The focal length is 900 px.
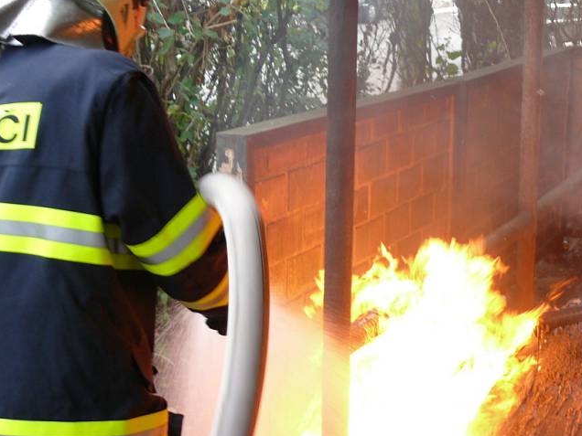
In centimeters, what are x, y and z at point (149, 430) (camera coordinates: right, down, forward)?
(-31, 47, 198)

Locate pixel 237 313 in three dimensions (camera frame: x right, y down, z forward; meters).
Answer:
(-0.11, 0.20, 1.93)

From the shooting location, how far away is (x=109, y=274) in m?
1.87

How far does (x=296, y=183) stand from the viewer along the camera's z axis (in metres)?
3.57

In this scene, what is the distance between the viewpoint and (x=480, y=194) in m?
5.67

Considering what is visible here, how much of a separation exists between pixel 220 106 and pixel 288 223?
1.69 m

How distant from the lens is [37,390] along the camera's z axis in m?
1.84

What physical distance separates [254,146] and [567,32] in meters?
6.81

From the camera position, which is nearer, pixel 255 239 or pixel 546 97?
pixel 255 239

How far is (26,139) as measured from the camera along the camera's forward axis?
186cm

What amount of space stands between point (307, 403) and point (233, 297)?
1773mm

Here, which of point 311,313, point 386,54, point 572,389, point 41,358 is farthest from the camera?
point 386,54

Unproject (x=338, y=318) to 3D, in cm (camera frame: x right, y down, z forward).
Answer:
(12, 25, 225)

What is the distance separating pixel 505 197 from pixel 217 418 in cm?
454

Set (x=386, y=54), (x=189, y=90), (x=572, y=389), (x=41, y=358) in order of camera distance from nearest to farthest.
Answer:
(x=41, y=358) → (x=572, y=389) → (x=189, y=90) → (x=386, y=54)

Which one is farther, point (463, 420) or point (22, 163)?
point (463, 420)

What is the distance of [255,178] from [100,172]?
1.48 meters

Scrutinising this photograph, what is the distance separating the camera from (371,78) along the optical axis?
702 cm

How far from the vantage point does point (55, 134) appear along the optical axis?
186 centimetres

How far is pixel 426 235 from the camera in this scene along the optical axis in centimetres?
495

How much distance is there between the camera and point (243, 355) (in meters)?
1.91

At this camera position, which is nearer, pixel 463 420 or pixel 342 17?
pixel 342 17

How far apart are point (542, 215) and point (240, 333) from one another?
4.67 m
